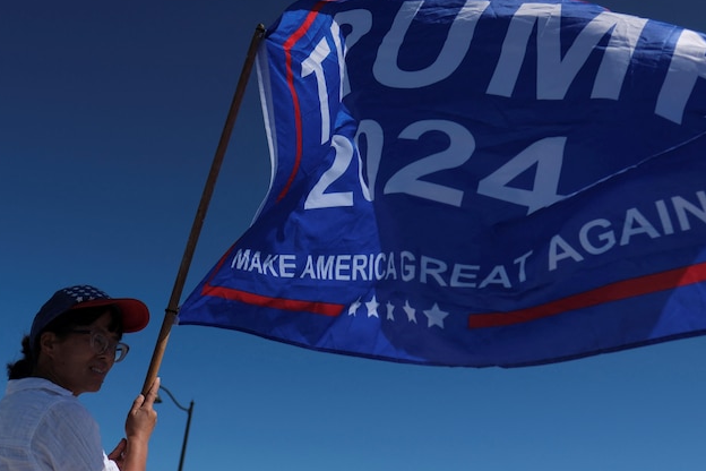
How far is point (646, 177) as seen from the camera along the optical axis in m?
3.42

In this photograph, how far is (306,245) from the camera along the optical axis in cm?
440

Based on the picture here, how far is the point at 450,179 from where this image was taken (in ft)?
13.8

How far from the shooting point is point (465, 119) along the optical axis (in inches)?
173

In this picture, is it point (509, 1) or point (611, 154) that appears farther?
point (509, 1)

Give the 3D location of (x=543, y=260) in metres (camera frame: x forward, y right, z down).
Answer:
(3.60, 0.86, 0.11)

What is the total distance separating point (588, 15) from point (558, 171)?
0.96 m

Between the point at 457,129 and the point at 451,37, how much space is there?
634 millimetres

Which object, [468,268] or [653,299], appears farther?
[468,268]

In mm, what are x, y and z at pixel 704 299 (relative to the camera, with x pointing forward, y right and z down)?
(3040, 1349, 245)

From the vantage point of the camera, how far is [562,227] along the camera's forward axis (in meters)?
3.63

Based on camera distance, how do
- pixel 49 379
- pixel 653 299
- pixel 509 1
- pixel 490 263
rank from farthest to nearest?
1. pixel 509 1
2. pixel 490 263
3. pixel 653 299
4. pixel 49 379

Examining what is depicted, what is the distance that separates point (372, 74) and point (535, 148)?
121 centimetres

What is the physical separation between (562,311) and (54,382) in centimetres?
200

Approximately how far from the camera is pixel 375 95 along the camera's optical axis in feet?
15.6

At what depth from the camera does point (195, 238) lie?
385 centimetres

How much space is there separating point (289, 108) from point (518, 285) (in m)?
2.01

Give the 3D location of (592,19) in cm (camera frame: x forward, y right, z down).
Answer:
(424, 126, -114)

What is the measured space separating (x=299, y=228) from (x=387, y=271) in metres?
0.64

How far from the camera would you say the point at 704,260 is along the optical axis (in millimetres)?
3095

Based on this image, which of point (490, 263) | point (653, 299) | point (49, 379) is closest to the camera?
point (49, 379)

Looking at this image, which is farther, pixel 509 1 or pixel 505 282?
pixel 509 1

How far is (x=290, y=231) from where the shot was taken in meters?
4.47
